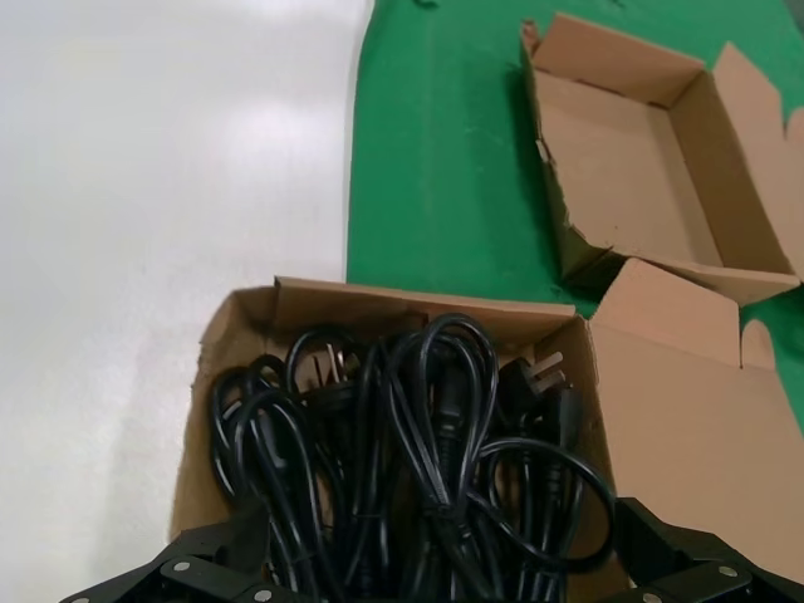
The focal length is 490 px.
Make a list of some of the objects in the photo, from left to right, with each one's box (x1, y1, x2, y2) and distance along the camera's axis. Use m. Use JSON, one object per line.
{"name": "brown cardboard box", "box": [172, 260, 804, 580], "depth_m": 0.317}
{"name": "black power cable", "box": [210, 314, 614, 603], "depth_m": 0.211}
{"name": "brown cardboard box", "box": [521, 15, 804, 304], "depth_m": 0.487}

